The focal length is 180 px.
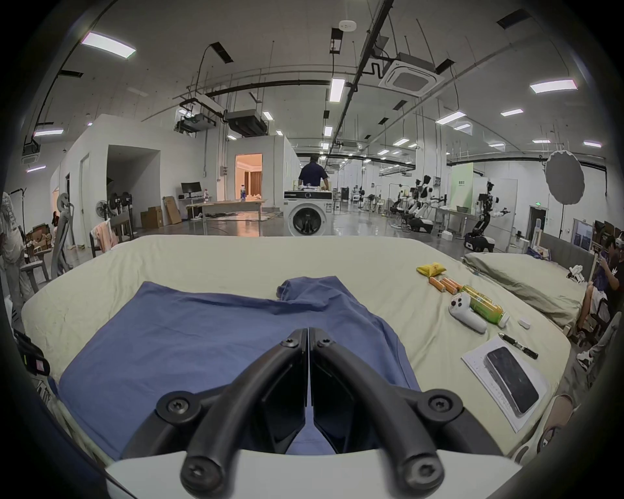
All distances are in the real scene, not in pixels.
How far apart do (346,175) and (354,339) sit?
825.0cm

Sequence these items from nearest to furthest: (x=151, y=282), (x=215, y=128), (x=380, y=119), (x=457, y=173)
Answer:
(x=151, y=282), (x=457, y=173), (x=215, y=128), (x=380, y=119)

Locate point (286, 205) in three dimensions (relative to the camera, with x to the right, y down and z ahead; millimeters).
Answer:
(-307, -538, 2175)

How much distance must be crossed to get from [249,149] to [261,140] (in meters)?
0.579

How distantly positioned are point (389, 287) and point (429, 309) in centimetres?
14.6

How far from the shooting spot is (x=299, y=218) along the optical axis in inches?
90.52

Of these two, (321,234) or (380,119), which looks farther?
(380,119)

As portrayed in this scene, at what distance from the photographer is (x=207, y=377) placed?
8.69 inches

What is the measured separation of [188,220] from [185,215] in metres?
0.233

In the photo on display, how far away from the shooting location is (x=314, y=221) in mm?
2326

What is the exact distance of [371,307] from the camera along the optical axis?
16.98 inches

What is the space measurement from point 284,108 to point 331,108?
2.270 metres

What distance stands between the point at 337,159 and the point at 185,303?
329.52 inches

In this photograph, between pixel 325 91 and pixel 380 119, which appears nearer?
pixel 325 91

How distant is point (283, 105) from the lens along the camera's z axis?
687.3cm

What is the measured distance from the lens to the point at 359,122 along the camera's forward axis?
7551 mm

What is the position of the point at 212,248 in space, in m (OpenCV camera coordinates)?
(-0.492, -0.010, 0.823)

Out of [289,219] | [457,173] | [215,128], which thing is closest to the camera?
[289,219]

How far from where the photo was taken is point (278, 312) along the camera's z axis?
0.397m

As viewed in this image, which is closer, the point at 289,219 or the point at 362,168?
the point at 289,219

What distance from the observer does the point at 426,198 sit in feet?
13.862

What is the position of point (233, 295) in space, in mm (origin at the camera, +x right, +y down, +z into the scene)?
(-195, 112, 425)

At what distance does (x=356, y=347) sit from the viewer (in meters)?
0.300
